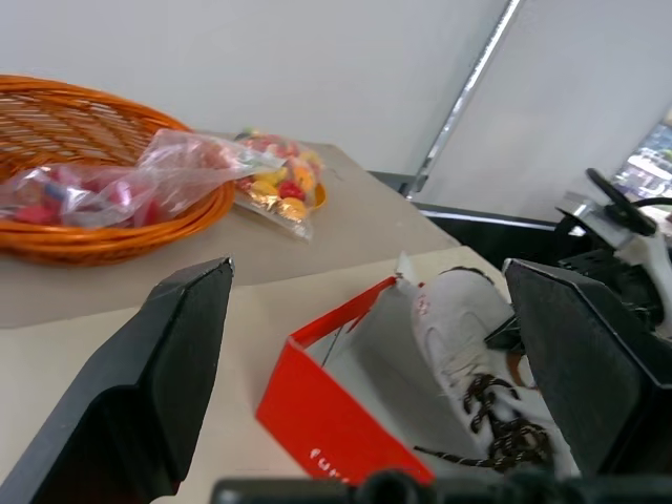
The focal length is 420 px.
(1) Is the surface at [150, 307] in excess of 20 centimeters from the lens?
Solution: No.
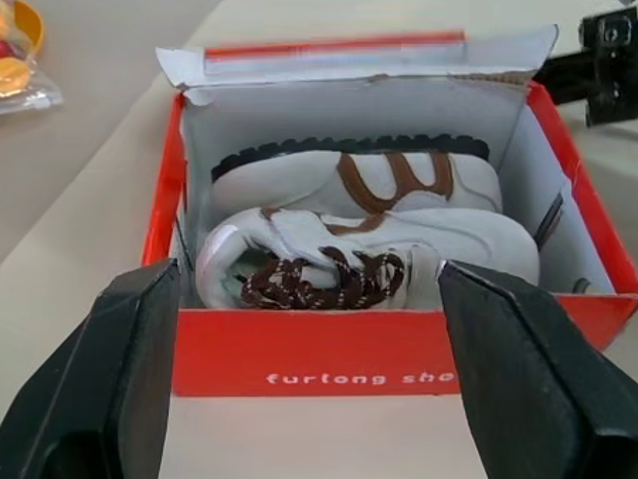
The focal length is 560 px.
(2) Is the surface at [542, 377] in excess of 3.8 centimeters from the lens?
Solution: Yes.
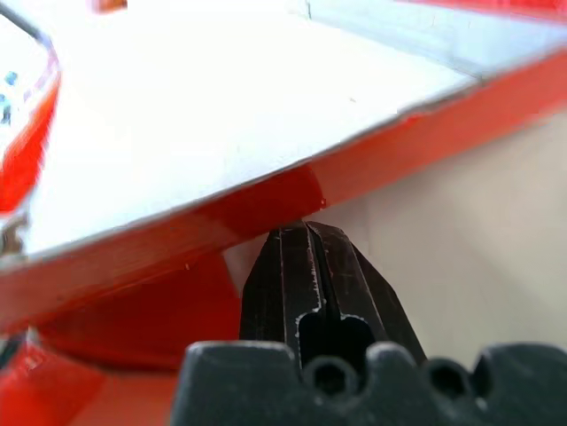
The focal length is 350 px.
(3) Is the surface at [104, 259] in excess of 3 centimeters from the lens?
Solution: Yes.
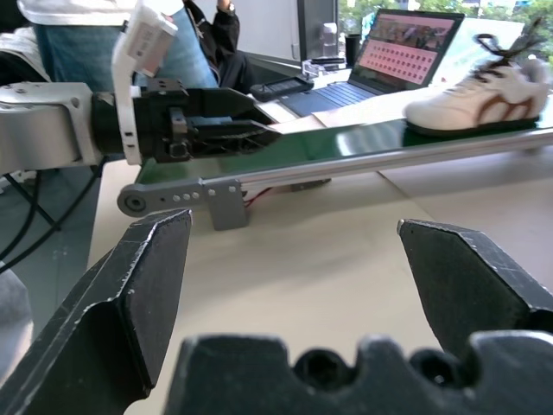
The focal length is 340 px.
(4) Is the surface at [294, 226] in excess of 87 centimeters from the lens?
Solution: No.
